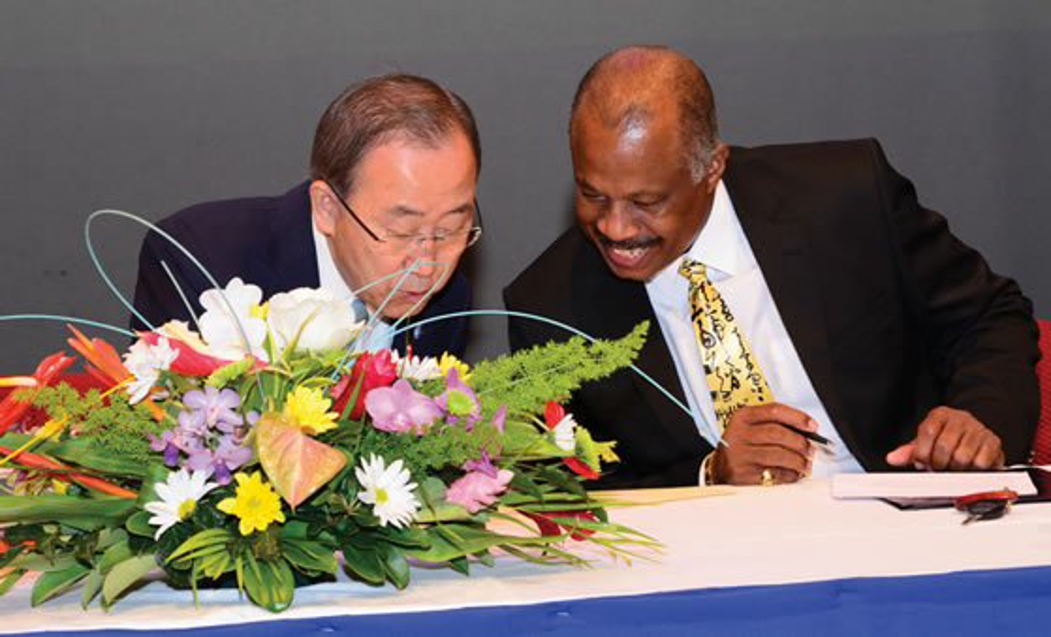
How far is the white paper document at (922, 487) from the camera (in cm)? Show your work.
Endpoints: (830, 487), (1035, 484)
Real span ≈ 17.9 cm
Span in the image = √((1035 − 830)² + (487 − 484)²) = 205 px
Focal length ≈ 2290 px
Depth = focal length × real span ÷ span in the image = 2290 × 17.9 ÷ 205 = 200.0 cm
